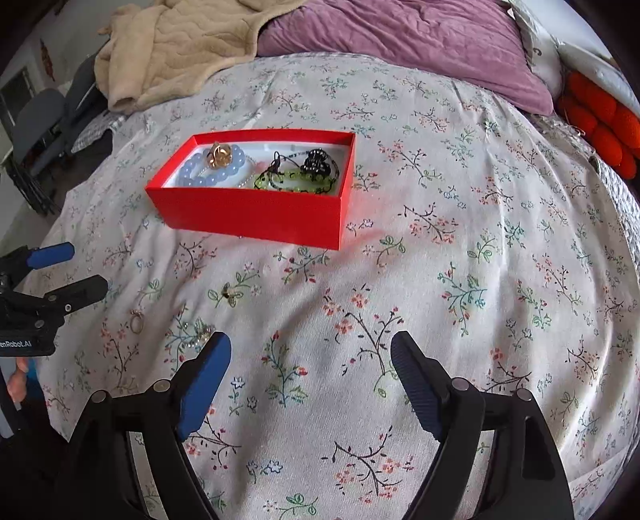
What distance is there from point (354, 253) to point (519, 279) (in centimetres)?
15.6

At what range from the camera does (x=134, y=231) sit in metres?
0.227

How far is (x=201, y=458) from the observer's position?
0.119 metres

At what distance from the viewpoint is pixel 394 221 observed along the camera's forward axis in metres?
0.207

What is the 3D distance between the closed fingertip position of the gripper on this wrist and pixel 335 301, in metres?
0.047

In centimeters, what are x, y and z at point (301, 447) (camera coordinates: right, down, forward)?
(-0.7, 10.8, 12.2)

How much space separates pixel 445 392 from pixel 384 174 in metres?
0.225

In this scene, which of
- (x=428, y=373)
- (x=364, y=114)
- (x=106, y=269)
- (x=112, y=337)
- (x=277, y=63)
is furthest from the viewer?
(x=277, y=63)

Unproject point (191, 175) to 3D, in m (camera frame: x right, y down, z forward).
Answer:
(-0.121, -0.095, 0.212)

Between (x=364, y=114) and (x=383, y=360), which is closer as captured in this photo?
(x=383, y=360)

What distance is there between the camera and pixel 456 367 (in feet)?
0.458

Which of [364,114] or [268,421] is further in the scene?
[364,114]

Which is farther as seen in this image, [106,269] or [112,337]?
[106,269]

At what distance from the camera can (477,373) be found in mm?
134

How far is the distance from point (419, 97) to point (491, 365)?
1.235ft

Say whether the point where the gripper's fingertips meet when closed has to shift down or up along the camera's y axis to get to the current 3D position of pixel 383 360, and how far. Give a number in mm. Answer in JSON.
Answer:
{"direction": "down", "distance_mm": 23}

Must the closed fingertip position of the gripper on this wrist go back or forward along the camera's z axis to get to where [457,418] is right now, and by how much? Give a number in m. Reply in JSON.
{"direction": "back", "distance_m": 0.076}

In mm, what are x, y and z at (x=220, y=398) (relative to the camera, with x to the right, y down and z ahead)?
(-64, 89, 147)

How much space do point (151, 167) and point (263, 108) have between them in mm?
198

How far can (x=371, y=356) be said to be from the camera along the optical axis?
152 mm

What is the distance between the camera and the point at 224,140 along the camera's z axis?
22.6 cm

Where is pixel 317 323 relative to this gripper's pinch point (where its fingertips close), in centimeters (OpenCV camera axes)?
(0.2, 0.0, 3.6)

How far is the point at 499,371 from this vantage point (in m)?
0.129

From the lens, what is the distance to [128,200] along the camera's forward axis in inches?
10.18

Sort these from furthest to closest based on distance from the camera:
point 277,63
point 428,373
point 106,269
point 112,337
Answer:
1. point 277,63
2. point 106,269
3. point 112,337
4. point 428,373

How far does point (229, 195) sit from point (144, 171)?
0.245 m
